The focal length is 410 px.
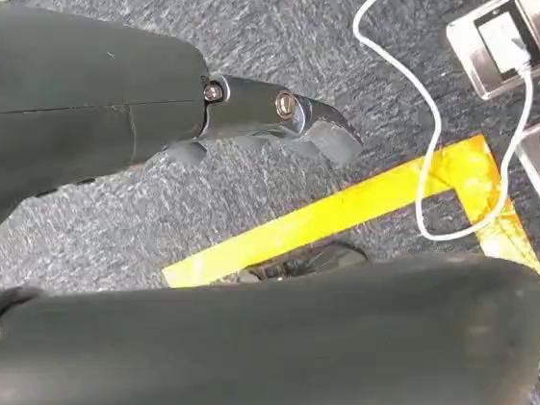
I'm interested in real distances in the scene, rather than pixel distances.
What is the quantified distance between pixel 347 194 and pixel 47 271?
0.621m

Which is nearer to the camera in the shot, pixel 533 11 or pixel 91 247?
pixel 533 11

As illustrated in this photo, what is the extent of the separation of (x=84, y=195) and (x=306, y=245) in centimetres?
42.4

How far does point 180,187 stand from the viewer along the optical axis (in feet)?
2.267

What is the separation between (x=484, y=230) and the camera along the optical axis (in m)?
0.578

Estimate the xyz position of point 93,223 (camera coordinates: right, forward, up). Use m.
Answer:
(-0.333, 0.754, -0.040)

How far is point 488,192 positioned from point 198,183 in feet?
1.387

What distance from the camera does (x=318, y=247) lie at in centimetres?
65.0

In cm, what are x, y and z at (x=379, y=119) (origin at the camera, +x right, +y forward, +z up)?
(15.0, 58.1, 11.4)

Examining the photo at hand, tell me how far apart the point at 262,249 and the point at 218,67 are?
0.966 feet

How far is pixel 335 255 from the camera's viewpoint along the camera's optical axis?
0.635 metres

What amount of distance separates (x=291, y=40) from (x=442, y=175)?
0.279m

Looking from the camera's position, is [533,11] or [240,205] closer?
[533,11]

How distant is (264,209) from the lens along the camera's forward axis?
665mm

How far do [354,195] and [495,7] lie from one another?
0.949ft

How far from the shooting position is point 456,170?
0.569 m

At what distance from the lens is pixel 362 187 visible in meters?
0.614

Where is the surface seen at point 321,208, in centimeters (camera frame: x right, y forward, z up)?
(7.6, 63.8, -0.9)

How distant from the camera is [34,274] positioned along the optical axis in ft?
2.700

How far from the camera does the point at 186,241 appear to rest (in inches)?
28.18
